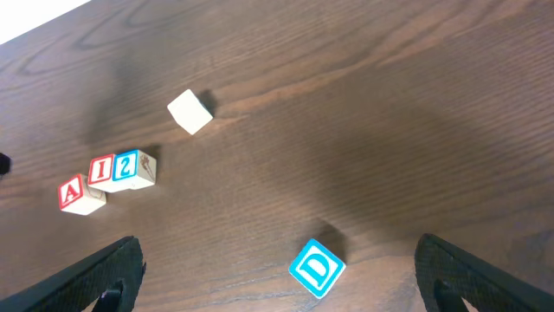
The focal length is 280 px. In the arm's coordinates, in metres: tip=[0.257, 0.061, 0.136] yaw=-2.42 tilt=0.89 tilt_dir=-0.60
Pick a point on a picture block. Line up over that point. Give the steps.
Picture block: at (81, 198)
Where the gripper would land: (322, 269)
Error right in the picture ≈ -0.241 m
Error up in the picture ≈ 0.067 m
Picture right, in the arm's axes = (cos(yaw), sin(yaw)) = (cos(-2.42), sin(-2.42)) = (-0.751, -0.661)
Picture up, in the arm's axes = (-sin(yaw), cos(yaw)) = (0.661, -0.751)
Move = error right × picture right + error up × picture up = -0.241 × (-0.751, -0.661) + 0.067 × (0.661, -0.751) = (0.225, 0.109) m
Goal = tip + move = (0.257, 0.061) + (0.225, 0.109) = (0.482, 0.170) m
Distance to move = √(0.225² + 0.109²) = 0.250 m
Lined up before the move (within 0.02 m)? 0.250 ≥ 0.02, so no
